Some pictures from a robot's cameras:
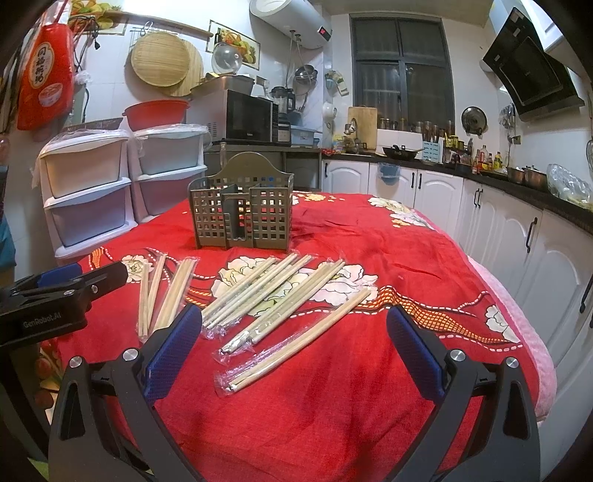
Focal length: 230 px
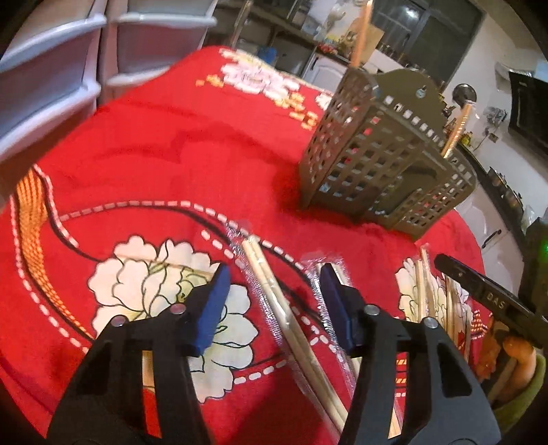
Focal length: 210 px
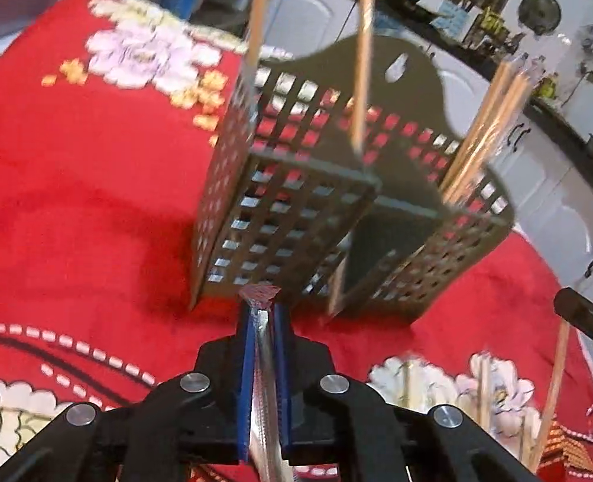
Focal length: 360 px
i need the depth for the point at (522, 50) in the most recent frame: 175.1cm.
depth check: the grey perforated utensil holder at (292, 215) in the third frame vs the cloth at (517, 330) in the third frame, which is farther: The cloth.
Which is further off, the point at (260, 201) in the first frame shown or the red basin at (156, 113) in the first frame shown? The red basin at (156, 113) in the first frame shown.
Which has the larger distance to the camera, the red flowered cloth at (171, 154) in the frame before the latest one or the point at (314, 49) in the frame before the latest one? The point at (314, 49) in the frame before the latest one.
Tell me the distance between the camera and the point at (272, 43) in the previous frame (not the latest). 131.9cm.
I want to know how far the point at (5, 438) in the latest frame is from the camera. 10.3cm.
